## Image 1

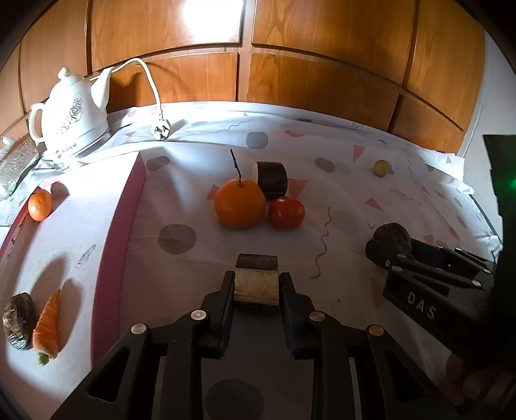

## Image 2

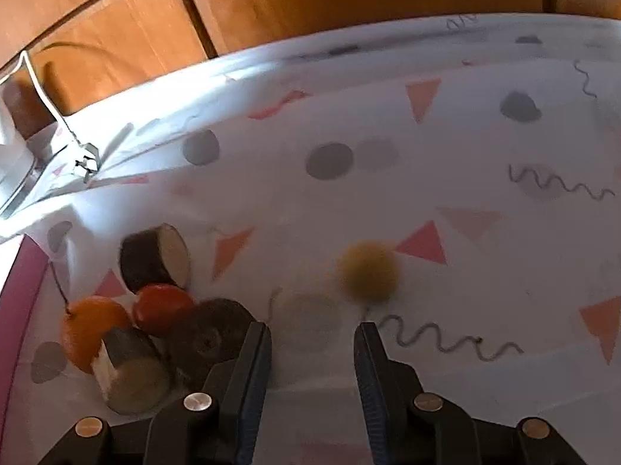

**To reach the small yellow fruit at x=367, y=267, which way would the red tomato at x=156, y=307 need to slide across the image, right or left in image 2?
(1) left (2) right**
2

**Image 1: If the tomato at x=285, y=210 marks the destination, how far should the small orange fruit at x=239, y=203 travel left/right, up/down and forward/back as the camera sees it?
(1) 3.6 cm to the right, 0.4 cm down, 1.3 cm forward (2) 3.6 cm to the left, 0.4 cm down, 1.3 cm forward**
1

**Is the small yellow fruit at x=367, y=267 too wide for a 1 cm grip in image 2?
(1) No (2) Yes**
2

